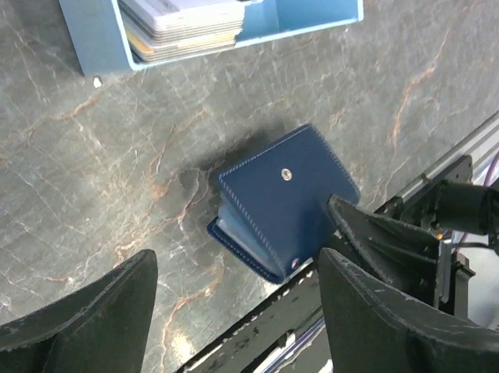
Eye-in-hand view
* **the light-blue tray at (288, 15) distance along gripper axis:** 8.5 inches
* **the card holder at (272, 225) depth from viewpoint:** 10.3 inches
* **the card holder at (272, 225) lateral offset:** 0.9 inches to the right
* **the light-blue tray at (288, 15) left-right relation to gripper:** Right
